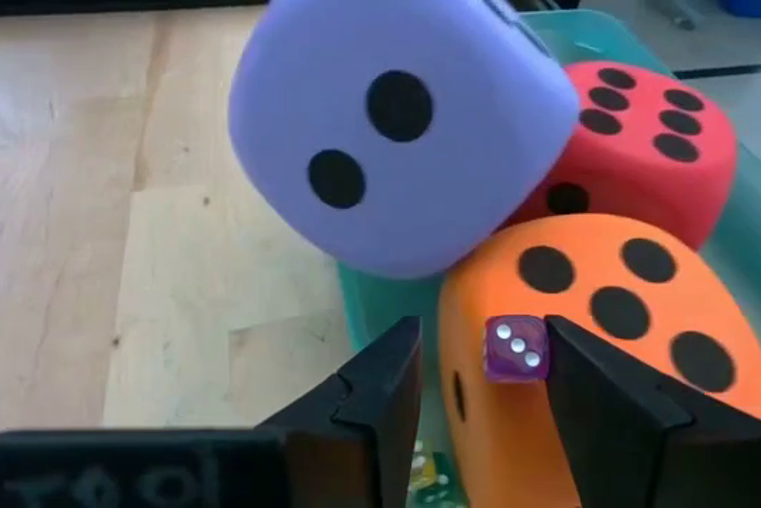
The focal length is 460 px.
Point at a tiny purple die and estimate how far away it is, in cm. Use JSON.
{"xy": [516, 345], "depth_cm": 10.1}
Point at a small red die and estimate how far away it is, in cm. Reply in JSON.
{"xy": [646, 164], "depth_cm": 16.3}
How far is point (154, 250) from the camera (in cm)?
22.5
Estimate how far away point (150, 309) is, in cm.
20.6
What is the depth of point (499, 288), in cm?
12.9
